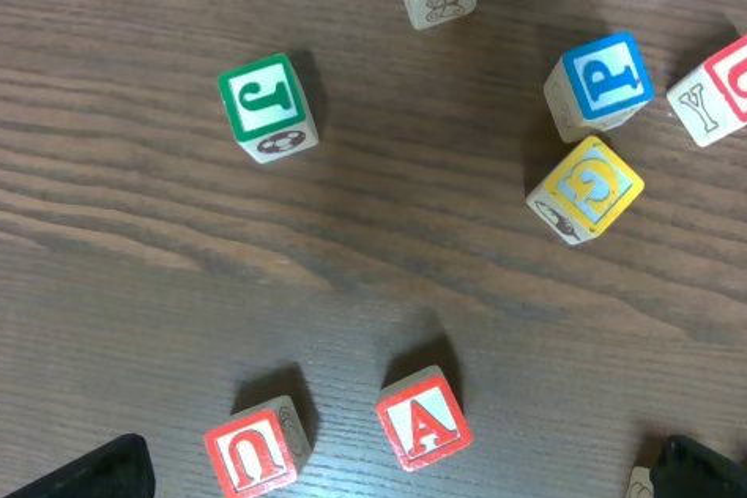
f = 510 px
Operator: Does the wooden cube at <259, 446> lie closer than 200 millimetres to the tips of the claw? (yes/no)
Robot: Yes.
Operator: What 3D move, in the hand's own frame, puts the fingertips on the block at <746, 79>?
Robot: Right by 138 millimetres / up by 57 millimetres / forward by 146 millimetres.
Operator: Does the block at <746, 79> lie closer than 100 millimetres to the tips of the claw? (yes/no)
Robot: No.
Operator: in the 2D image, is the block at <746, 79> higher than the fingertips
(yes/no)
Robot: Yes.
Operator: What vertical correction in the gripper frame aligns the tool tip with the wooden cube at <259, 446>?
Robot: Down by 72 millimetres.
